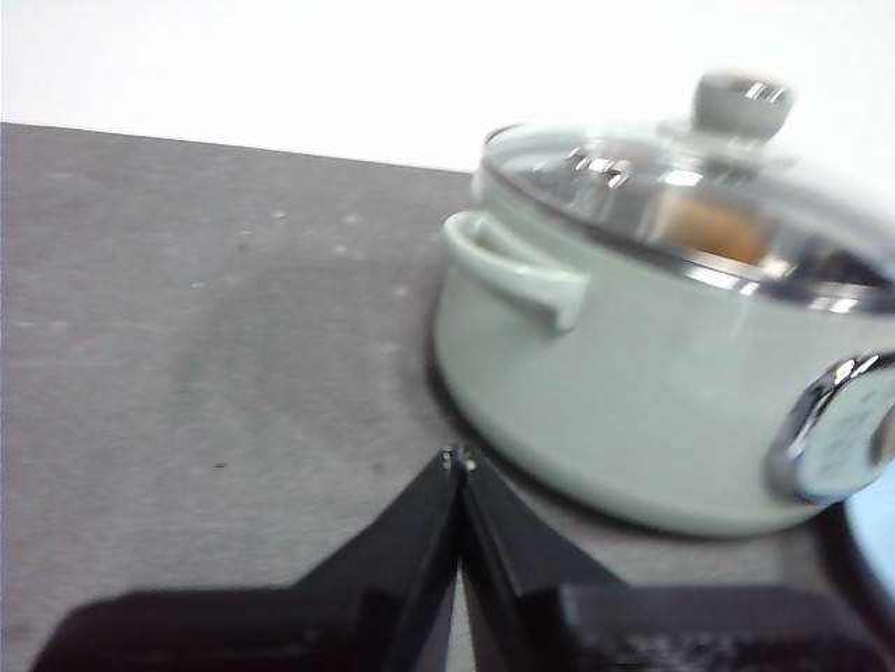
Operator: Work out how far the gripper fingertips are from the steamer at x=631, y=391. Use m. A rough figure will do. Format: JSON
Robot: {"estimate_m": 0.14}
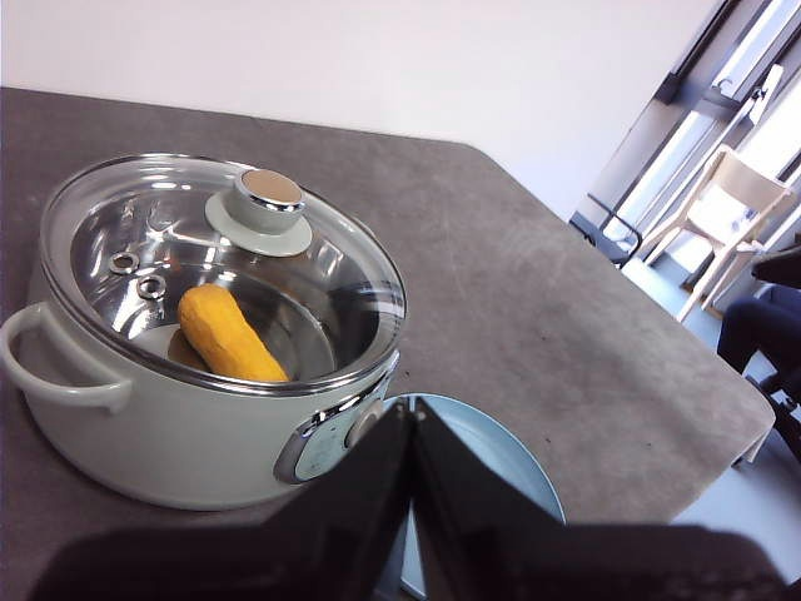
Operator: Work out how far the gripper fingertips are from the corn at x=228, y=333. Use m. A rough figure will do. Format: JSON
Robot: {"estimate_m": 0.29}
